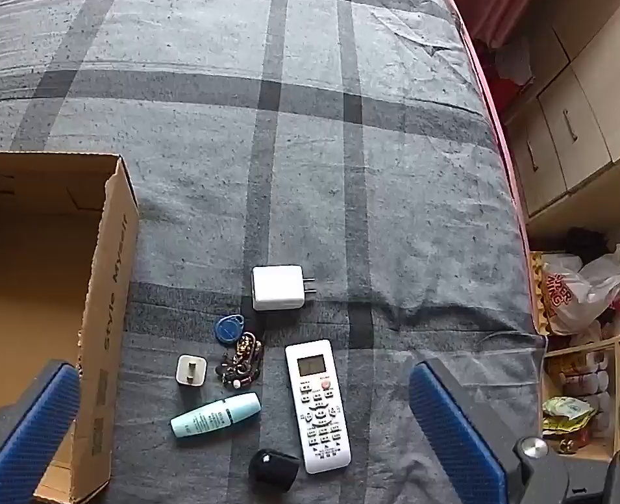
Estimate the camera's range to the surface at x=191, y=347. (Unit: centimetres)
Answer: 38.4 cm
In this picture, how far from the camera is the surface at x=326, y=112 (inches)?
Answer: 20.6 in
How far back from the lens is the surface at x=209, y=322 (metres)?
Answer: 0.397 m
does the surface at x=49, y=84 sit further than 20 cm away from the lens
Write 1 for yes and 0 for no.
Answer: 1
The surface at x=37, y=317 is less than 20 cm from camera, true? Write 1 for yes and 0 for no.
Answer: 0
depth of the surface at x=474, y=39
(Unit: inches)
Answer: 43.9 in
